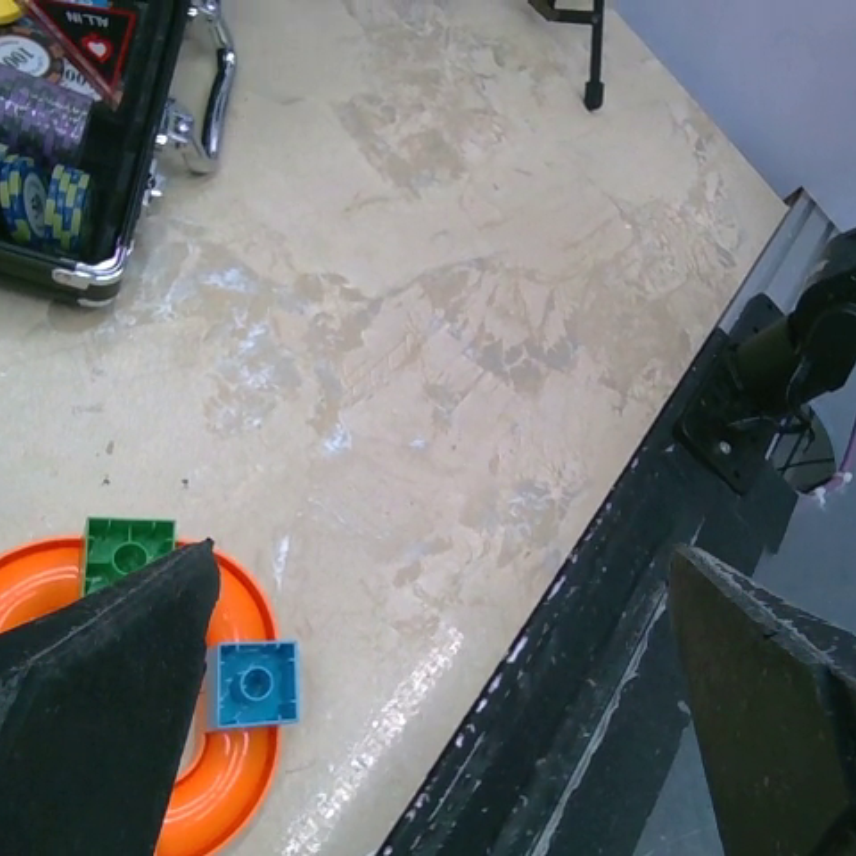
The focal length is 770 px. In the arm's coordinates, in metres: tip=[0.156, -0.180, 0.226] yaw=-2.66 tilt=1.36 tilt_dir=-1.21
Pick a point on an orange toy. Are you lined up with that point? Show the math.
Orange toy: at (22, 587)
Going straight down, the gripper lands at: (199, 706)
Offset right in the image ≈ -0.074 m
Offset up in the image ≈ 0.037 m
Image right, in the arm's axes = (cos(yaw), sin(yaw)) = (cos(-2.66), sin(-2.66)) = (-0.886, -0.463)
Image up, in the arm's axes = (-sin(yaw), cos(yaw)) = (0.463, -0.886)
Move = offset right × image right + offset up × image up = -0.074 × (-0.886, -0.463) + 0.037 × (0.463, -0.886) = (0.083, 0.001) m
Target = tip + move = (0.156, -0.180) + (0.083, 0.001) = (0.239, -0.179) m
Distance to move = √(0.083² + 0.001²) = 0.083 m
Lined up (within 0.02 m)? 0.083 ≥ 0.02, so no
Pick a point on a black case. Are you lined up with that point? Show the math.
Black case: at (152, 125)
Going straight down, the gripper lands at: (199, 706)
Offset right in the image ≈ -0.075 m
Offset up in the image ≈ 0.254 m
Image right, in the arm's axes = (cos(yaw), sin(yaw)) = (cos(-2.66), sin(-2.66)) = (-0.886, -0.463)
Image up, in the arm's axes = (-sin(yaw), cos(yaw)) = (0.463, -0.886)
Move = offset right × image right + offset up × image up = -0.075 × (-0.886, -0.463) + 0.254 × (0.463, -0.886) = (0.184, -0.190) m
Target = tip + move = (0.156, -0.180) + (0.184, -0.190) = (0.340, -0.370) m
Distance to move = √(0.184² + (-0.190)²) = 0.264 m
Lined up (within 0.02 m)? 0.264 ≥ 0.02, so no
